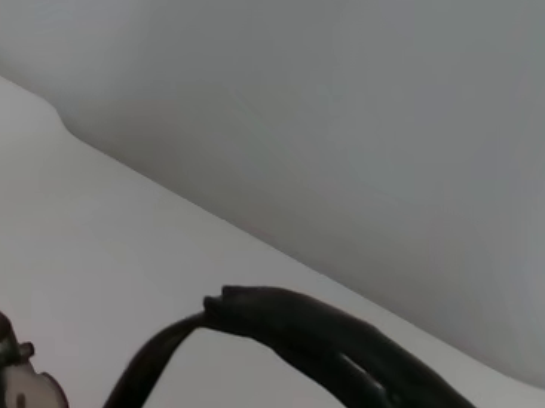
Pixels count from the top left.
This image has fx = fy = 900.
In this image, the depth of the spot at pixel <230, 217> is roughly 57.5 centimeters.
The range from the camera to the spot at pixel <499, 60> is 45.7 centimeters.
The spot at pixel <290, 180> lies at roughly 54.4 centimeters from the camera.
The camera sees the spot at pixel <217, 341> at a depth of 43.4 centimeters.
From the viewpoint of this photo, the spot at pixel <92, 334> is 41.6 centimeters away.
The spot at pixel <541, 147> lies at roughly 45.8 centimeters from the camera.
